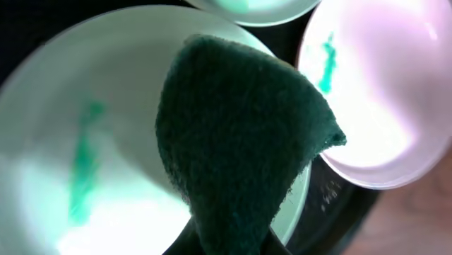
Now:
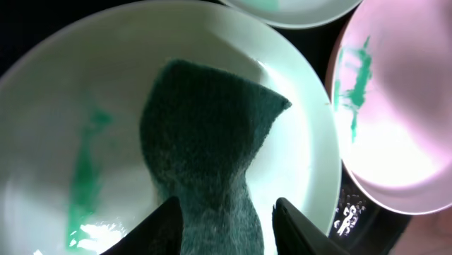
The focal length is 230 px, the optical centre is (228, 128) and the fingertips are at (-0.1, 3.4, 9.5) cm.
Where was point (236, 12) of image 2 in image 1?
[208, 14]
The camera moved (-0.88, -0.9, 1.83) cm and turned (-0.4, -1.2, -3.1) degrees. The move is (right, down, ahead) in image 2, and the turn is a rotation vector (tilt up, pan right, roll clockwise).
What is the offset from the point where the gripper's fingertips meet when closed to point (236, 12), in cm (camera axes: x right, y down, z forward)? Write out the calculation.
Match in image 1: (208, 14)
Lens distortion: small
Corrected for the turn = (208, 14) rotated by (0.4, 1.2, 3.1) degrees = (219, 11)
Parallax in x = 219 - 236 = -17 px
Pixels from centre = 219 - 228 = -9 px
Depth = (focal length · move right - pixels from centre · move ahead) / parallax = (230 · (-0.88) - (-9) · 1.83) / (-17) = (-202.4 - (-16.47)) / (-17) = -185.93 / (-17) = 10.9 cm
Right of the camera = (x - centre x) · depth / focal length = (236 - 228) · 10.9 / 230 = 0.4 cm
Down from the camera = (y - centre y) · depth / focal length = (12 - 128) · 10.9 / 230 = -5.5 cm
From the fingertips = (right, down, depth) - fingertips = (0.4, -5.5, 10.9) - (-0.1, 3.4, 9.5) = (0.5, -8.9, 1.4) cm
Between the fingers? no
